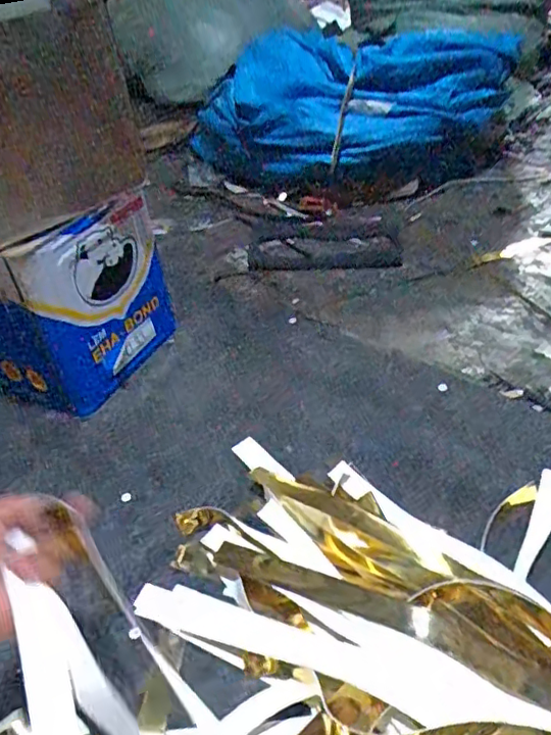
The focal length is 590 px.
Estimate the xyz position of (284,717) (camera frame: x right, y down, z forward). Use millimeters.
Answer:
(8, 304, 511)

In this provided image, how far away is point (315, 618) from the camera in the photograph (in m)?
0.52

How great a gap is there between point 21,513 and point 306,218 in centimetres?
88.4

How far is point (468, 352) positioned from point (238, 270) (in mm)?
428

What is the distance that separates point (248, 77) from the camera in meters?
1.20

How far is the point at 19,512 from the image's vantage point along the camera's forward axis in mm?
466

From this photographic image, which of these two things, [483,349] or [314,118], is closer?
[483,349]

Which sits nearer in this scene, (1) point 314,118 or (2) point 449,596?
(2) point 449,596

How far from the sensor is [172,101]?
1.24 metres

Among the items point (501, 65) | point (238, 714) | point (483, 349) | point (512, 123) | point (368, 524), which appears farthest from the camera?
point (512, 123)

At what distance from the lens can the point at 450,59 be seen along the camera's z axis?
1.09 meters

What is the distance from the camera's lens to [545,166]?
126.7 cm

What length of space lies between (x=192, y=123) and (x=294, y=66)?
273mm

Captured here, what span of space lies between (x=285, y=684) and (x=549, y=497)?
0.35 metres

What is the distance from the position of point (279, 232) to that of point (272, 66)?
0.35 metres

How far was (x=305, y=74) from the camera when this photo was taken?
48.60 inches

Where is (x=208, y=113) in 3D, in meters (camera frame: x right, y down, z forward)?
(-0.146, -0.552, 1.280)

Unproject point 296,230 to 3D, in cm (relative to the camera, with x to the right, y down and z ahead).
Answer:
(4.2, -27.4, 117.4)

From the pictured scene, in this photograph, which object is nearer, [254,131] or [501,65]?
[501,65]

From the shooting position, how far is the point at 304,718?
508 millimetres

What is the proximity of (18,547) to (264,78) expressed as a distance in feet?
3.51

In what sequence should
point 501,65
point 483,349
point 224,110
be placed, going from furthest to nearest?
1. point 224,110
2. point 501,65
3. point 483,349

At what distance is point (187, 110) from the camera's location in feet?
4.32
